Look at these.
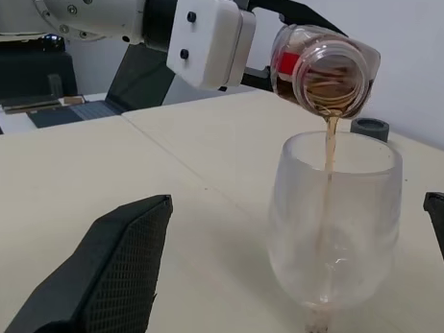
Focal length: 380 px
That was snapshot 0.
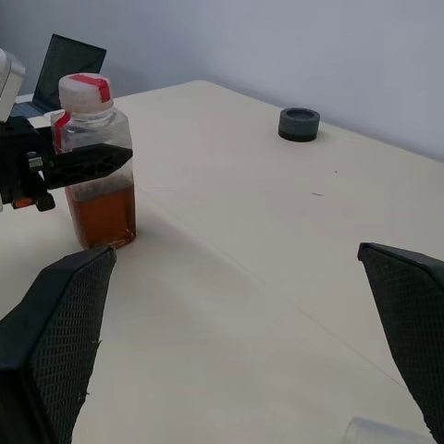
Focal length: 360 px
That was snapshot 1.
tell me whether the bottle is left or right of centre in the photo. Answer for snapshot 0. Right.
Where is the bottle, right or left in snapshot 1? Left.
